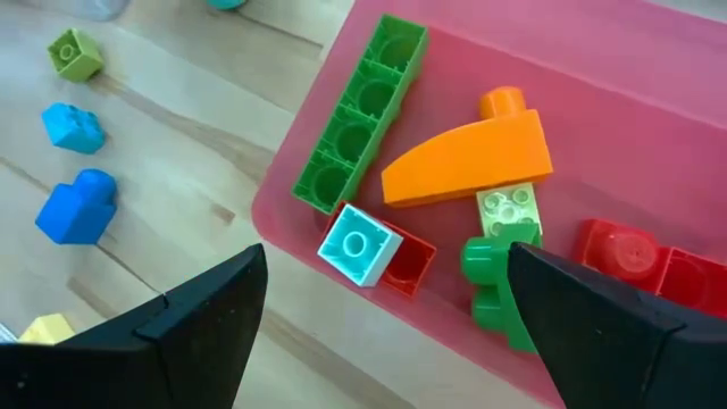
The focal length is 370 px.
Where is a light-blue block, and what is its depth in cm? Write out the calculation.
Pixel: (358, 245)
Edge pixels: (330, 229), (388, 265)
Size in the image = sqrt((388 - 330)**2 + (265 - 229)**2) = 68 px
Actual size ~ 3.7 cm
Distance = focal length * actual size / size in the image = 370 * 3.7 / 68 = 20.1 cm
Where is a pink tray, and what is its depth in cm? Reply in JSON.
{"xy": [636, 135], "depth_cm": 22.3}
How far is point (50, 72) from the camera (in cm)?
34.6
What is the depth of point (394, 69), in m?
0.222
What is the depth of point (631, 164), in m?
0.222
